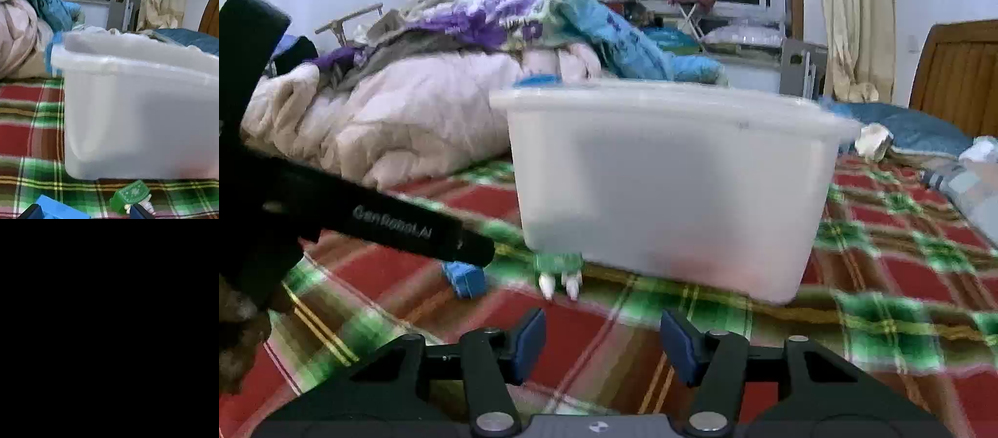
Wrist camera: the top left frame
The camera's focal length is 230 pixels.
- range to the spot at x=167, y=204: 22.8 cm
- distance camera to the tub near x=156, y=123: 22.2 cm
- the spot at x=16, y=163 depth from viewpoint: 24.6 cm
- lens-to-spot at x=127, y=53 distance: 34.8 cm
